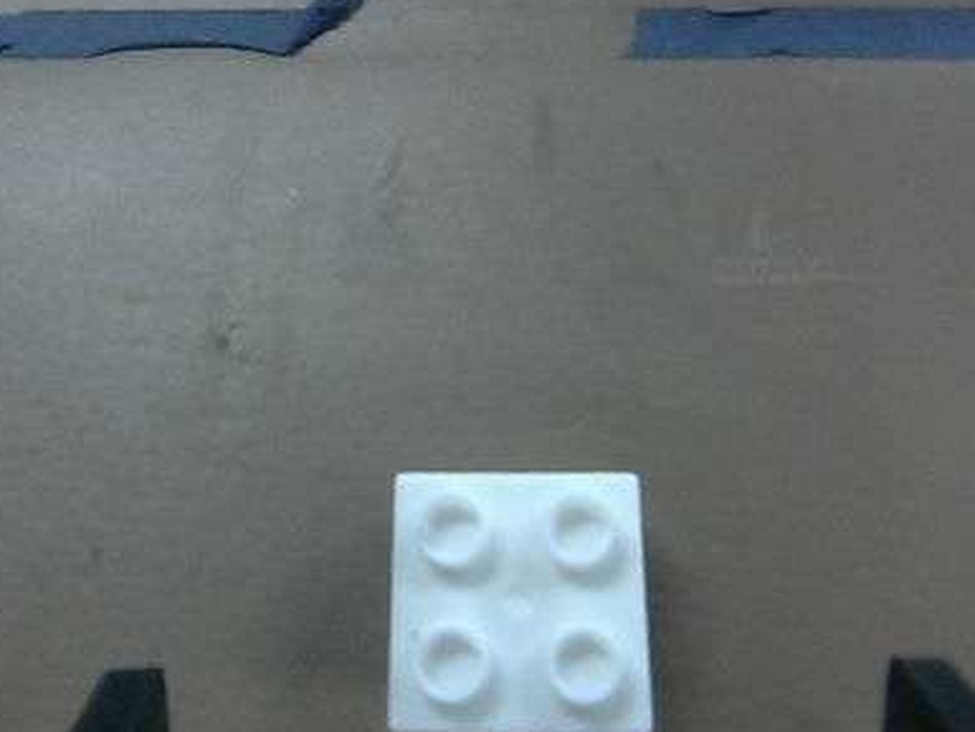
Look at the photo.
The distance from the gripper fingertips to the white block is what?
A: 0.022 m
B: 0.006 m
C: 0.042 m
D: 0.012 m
A
